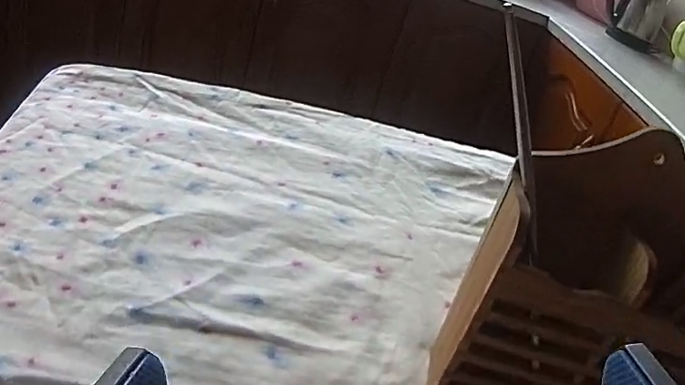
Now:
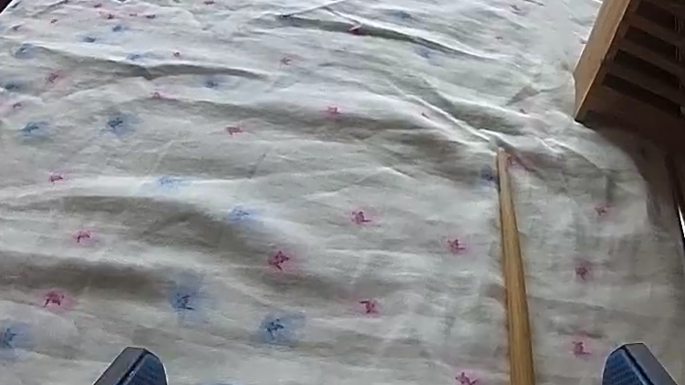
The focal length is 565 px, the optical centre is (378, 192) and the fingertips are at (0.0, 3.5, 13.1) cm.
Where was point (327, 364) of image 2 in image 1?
out of view
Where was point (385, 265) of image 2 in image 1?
out of view
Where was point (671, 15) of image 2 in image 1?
[517, 331]
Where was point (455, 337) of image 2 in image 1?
out of view
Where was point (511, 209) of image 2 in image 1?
out of view
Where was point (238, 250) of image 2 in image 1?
out of view
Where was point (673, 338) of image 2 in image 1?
out of view
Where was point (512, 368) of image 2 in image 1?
out of view
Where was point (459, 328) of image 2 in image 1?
out of view
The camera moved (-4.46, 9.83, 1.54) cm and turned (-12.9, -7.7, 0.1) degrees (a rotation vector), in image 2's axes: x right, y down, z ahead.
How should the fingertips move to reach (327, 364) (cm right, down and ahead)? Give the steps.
Same point in image 1: out of view, so can't triangulate
Depth ≈ 17.4 cm
Right of the camera ≈ -1.6 cm
Down from the camera ≈ 5.5 cm
From the fingertips = (right, down, depth) − fingertips = (-1.6, 5.5, 17.4) − (0.0, 3.5, 13.1) = (-1.6, 2.0, 4.3) cm
Between the fingers? no
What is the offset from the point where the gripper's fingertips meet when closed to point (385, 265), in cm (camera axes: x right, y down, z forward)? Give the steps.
Same point in image 1: out of view, so can't triangulate
Depth ≈ 20.6 cm
Right of the camera = (x − centre x) × depth ÷ focal length = (385 − 378) × 20.6 ÷ 565 = 0.3 cm
Down from the camera = (y − centre y) × depth ÷ focal length = (265 − 192) × 20.6 ÷ 565 = 2.7 cm
From the fingertips = (right, down, depth) − fingertips = (0.3, 2.7, 20.6) − (0.0, 3.5, 13.1) = (0.3, -0.8, 7.5) cm
Between the fingers? no
